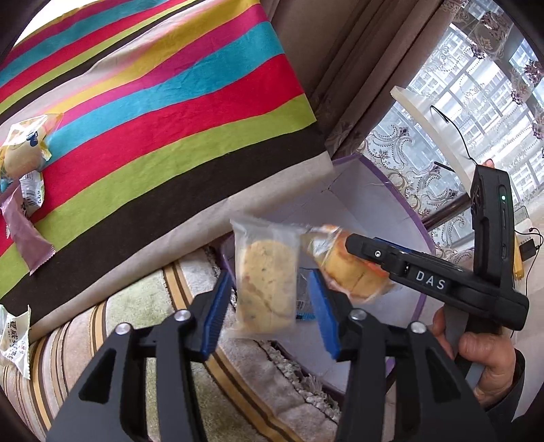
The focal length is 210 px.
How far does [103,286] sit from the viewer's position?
0.375 feet

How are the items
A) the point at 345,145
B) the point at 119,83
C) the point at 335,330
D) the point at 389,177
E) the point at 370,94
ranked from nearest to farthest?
the point at 335,330 → the point at 119,83 → the point at 370,94 → the point at 345,145 → the point at 389,177

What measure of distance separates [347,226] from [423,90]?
0.948 m

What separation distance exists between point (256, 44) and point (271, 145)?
0.161m

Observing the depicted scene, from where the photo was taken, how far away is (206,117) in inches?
8.42

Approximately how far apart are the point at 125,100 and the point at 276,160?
0.221 meters

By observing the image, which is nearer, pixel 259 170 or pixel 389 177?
pixel 259 170

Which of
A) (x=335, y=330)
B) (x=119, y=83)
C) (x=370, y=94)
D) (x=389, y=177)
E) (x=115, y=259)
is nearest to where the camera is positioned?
(x=335, y=330)

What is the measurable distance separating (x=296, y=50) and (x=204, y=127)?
0.582 meters

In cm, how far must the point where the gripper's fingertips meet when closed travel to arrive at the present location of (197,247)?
6.9

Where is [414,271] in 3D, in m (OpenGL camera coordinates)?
(0.088, -0.030, -0.105)

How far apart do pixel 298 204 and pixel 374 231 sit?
0.176m

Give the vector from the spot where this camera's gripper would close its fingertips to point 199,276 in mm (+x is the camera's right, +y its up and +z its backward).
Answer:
(-54, -6, -18)

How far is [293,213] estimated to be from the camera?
1.200 ft

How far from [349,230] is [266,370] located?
13.18 inches

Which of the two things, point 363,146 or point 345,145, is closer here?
point 345,145

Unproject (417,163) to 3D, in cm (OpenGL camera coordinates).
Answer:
(73.1, 30.4, -83.4)

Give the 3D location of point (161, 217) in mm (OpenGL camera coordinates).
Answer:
(-88, 5, -152)

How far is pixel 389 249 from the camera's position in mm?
138

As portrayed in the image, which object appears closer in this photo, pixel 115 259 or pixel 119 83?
pixel 115 259

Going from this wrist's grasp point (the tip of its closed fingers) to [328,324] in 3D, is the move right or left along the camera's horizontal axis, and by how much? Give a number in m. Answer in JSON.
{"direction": "right", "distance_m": 0.024}

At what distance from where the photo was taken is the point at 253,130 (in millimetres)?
227

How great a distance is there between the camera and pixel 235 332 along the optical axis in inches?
4.69

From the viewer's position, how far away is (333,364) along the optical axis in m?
0.266

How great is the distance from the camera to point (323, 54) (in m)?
0.586

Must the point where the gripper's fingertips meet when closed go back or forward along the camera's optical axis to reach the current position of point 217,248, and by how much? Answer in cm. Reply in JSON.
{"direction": "forward", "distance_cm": 5.3}

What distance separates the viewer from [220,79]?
0.767ft
